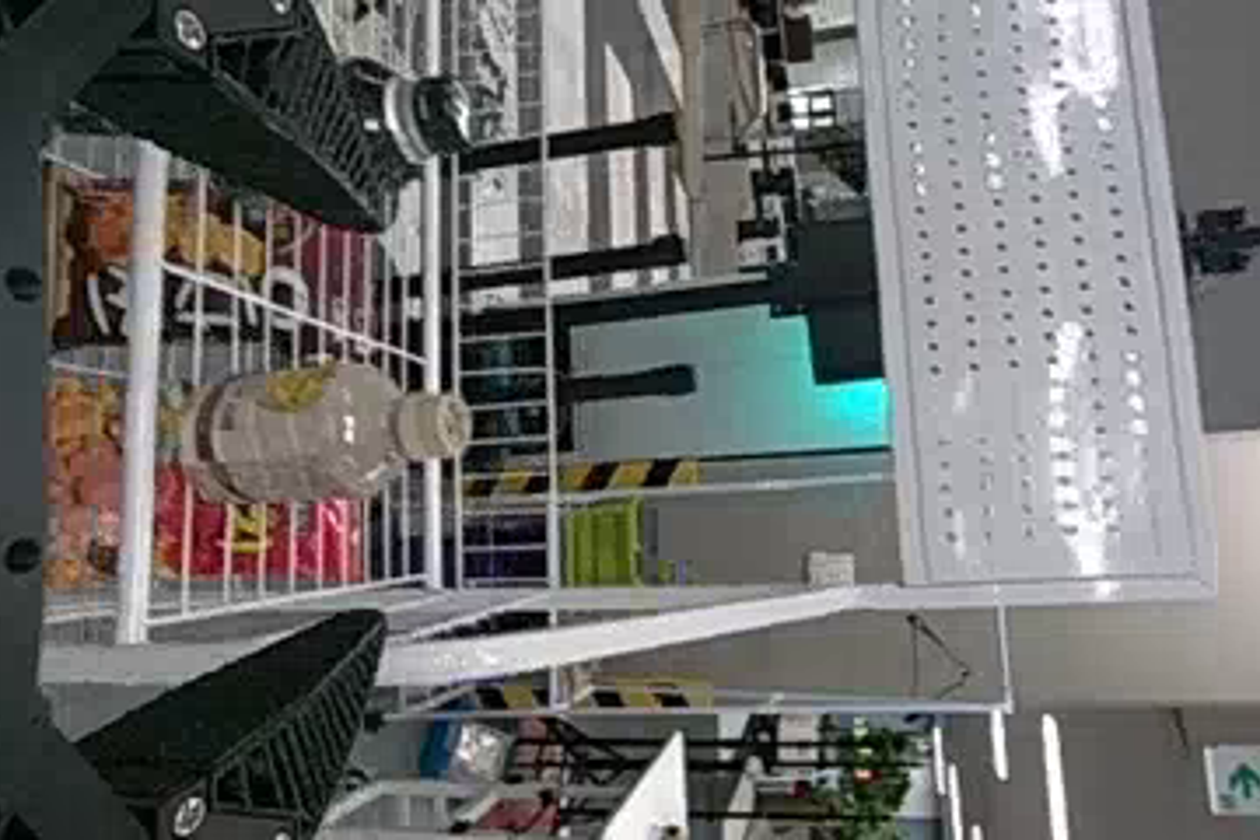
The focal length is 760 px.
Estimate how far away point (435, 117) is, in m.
0.375
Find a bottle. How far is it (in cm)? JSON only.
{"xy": [299, 435], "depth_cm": 33.3}
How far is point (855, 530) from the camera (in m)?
2.091
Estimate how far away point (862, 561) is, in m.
2.079
